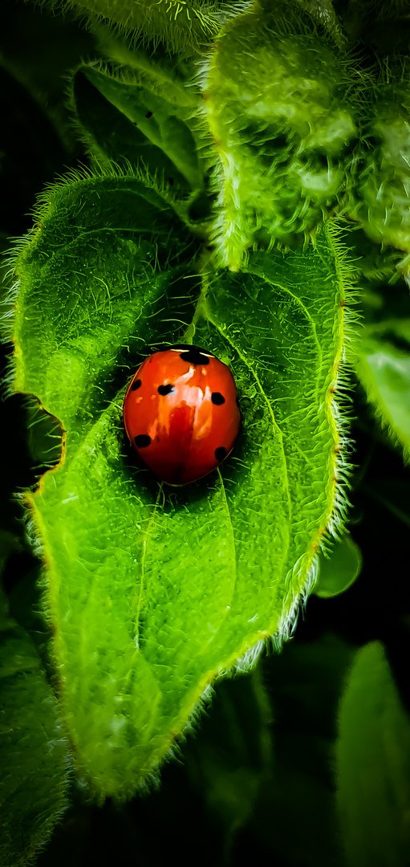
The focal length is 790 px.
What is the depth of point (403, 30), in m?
0.04
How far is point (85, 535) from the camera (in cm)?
3.4
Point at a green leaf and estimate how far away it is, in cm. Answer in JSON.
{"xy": [144, 532], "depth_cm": 3.6}
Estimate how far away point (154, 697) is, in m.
0.03
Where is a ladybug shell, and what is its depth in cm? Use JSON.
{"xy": [181, 413], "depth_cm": 4.1}
